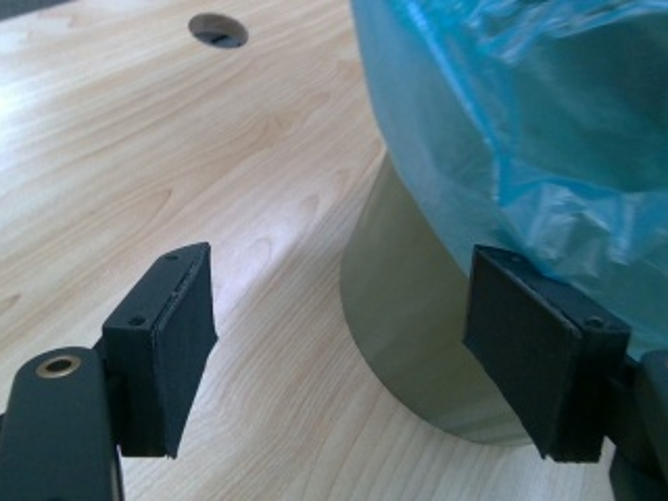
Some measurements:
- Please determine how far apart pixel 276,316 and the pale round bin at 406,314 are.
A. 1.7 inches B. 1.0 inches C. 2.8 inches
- C.
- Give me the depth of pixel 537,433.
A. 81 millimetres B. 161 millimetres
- A.
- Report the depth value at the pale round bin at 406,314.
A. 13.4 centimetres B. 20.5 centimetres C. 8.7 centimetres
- B.
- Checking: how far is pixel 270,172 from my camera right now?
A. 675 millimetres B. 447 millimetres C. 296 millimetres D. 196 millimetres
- C.
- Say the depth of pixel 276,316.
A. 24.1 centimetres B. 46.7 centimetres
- A.
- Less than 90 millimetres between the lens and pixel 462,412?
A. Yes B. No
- B.
